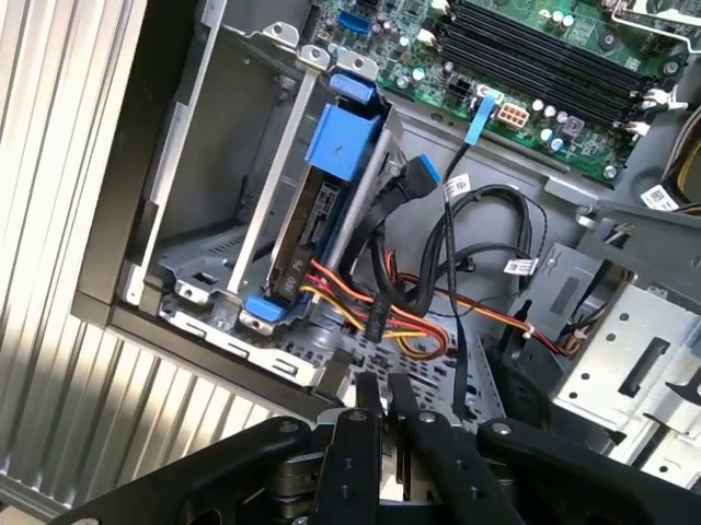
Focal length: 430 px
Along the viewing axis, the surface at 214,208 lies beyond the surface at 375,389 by 15.6cm.
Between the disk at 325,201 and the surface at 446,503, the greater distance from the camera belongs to the disk at 325,201.
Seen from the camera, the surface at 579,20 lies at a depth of 28.5cm.
